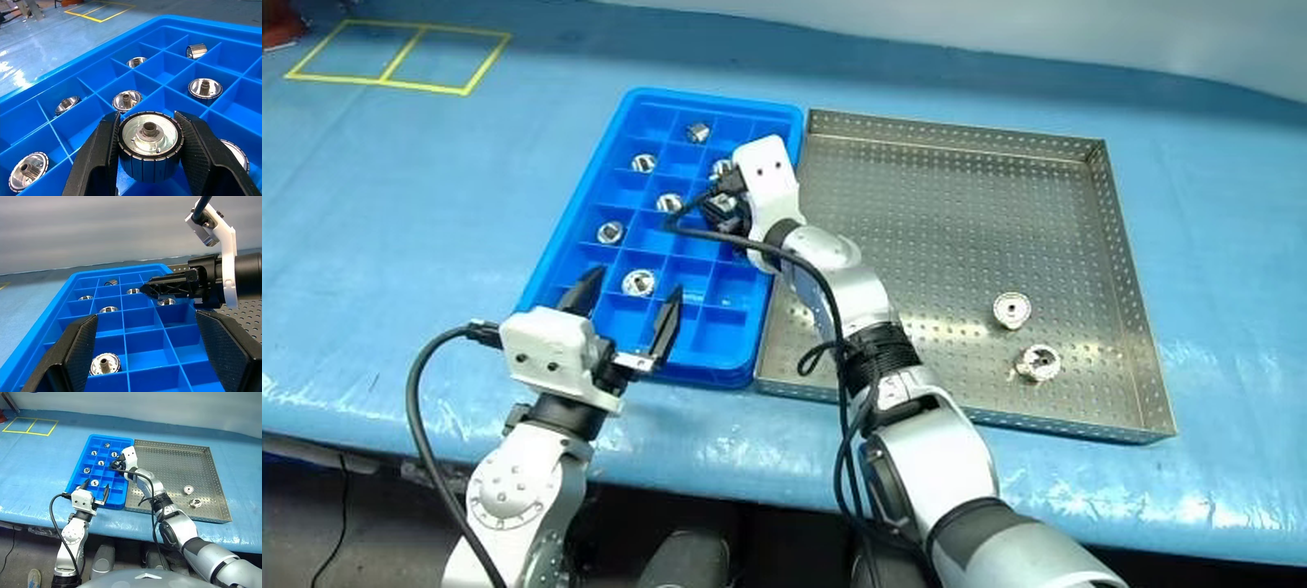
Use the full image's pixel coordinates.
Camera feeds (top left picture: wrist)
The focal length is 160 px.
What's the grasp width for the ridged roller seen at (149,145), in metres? Roughly 0.029 m.
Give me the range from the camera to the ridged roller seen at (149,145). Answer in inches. I'd say 3.0 in.
